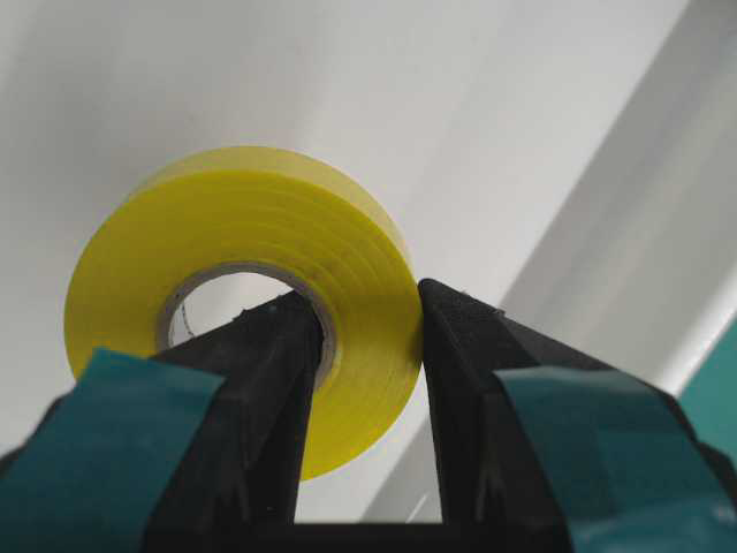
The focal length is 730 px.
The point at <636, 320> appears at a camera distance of 8.0 inches.
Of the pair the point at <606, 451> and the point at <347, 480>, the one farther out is the point at <347, 480>.
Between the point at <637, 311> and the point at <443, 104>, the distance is 3.1 inches.
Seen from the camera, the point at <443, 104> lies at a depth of 8.1 inches.
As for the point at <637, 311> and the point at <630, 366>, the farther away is the point at <637, 311>.
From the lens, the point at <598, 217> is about 8.5 inches away.
